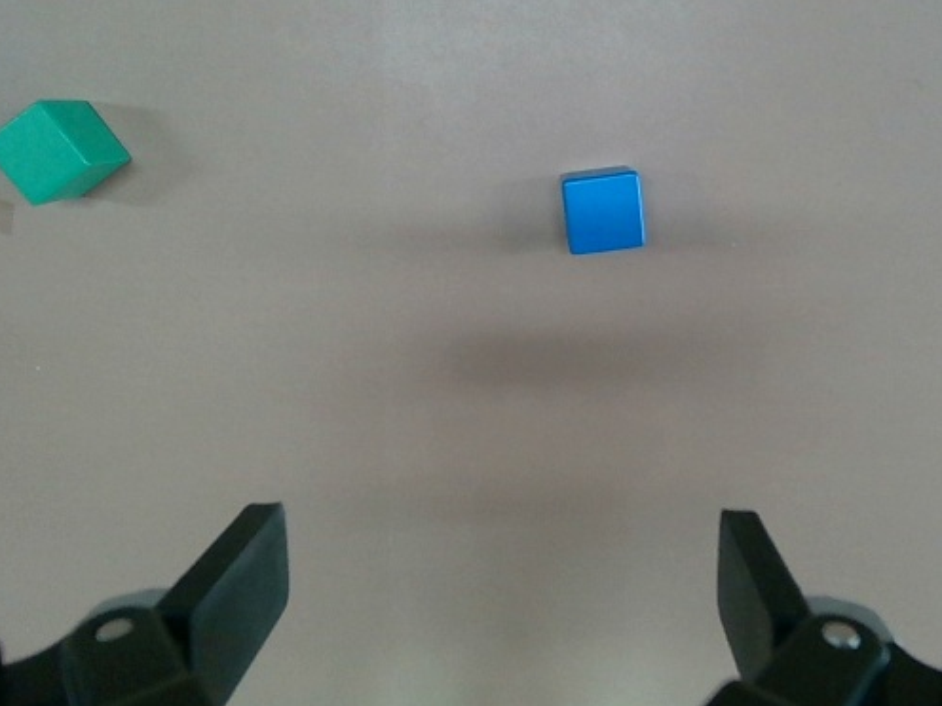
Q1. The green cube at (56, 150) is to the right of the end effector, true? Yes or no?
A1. No

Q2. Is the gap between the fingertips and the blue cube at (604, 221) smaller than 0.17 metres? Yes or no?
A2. No

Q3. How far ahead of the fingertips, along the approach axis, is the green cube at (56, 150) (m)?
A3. 0.309

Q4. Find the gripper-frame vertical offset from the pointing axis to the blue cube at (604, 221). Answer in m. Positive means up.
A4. 0.046

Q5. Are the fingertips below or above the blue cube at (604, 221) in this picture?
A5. Below

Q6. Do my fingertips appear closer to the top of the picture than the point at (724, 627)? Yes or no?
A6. Yes

